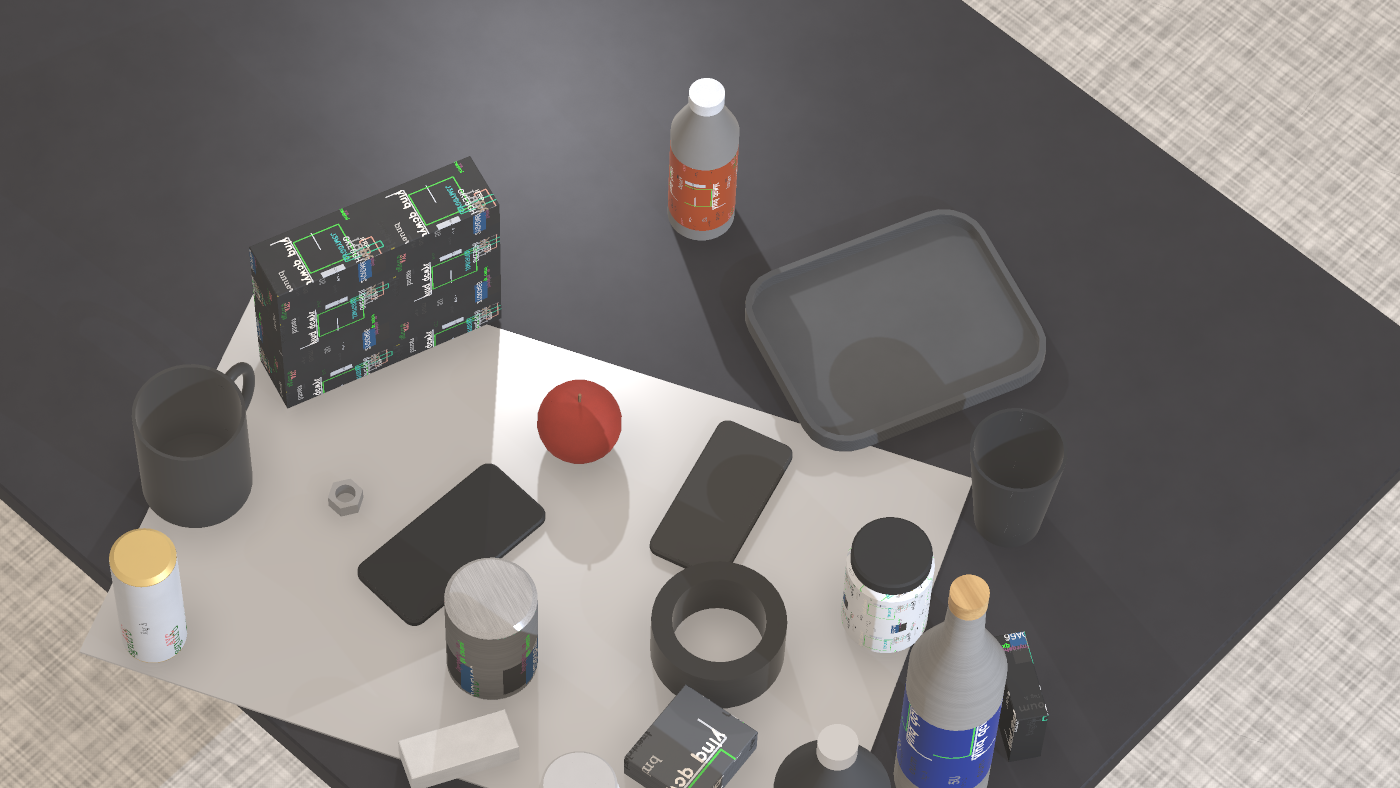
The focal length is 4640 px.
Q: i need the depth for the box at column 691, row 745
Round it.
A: 3.7 m.
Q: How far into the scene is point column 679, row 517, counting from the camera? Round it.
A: 3.8 m.
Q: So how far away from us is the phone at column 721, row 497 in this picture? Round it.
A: 3.8 m.
